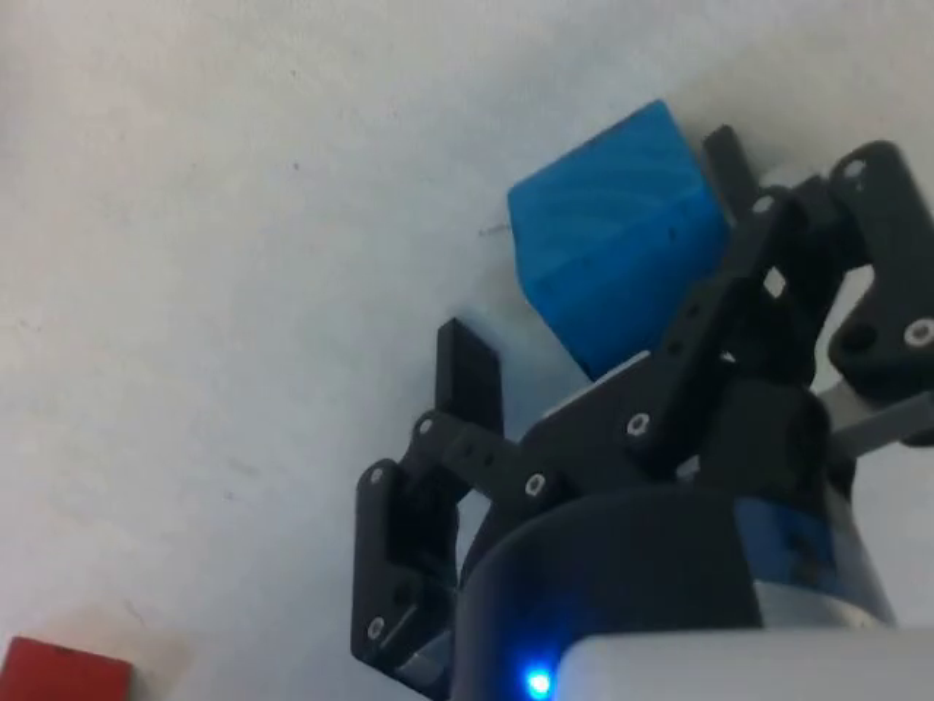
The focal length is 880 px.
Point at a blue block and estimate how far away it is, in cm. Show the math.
Pixel: (618, 225)
Endpoints: (530, 299), (711, 189)
Span in the image = √((711 − 530)² + (299 − 189)²) = 212 px
True span ≈ 4.8 cm
Depth = focal length × true span / span in the image = 880 × 4.8 / 212 = 19.9 cm
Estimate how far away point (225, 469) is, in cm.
31.4
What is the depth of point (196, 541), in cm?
33.8
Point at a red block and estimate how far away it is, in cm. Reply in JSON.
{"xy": [40, 672], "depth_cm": 36.4}
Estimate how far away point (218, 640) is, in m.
0.379
